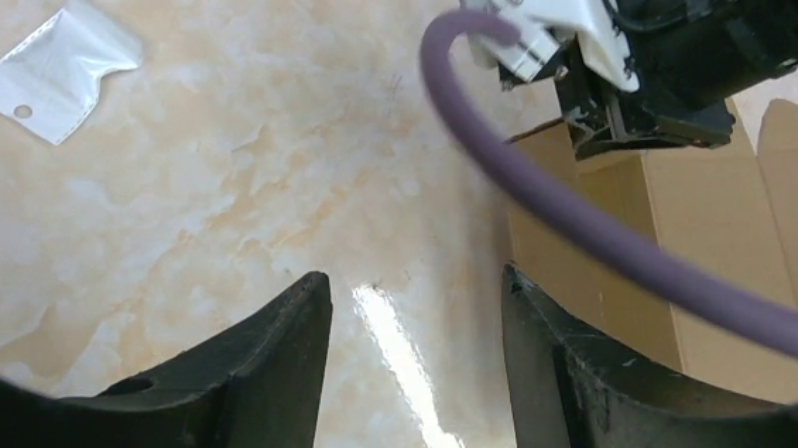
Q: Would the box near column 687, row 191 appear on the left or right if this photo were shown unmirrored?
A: right
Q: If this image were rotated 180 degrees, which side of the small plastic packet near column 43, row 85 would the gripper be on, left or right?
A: left
